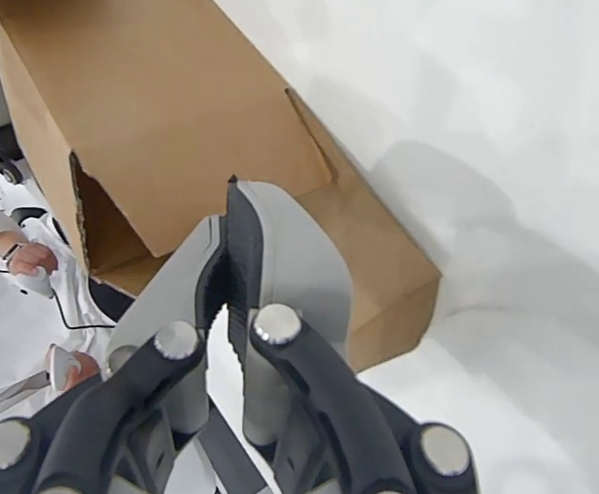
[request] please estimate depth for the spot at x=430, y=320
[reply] 15.0 cm
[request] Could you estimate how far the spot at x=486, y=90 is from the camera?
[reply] 10.2 cm
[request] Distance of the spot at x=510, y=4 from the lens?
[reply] 9.0 cm
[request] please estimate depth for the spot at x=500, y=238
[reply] 11.7 cm
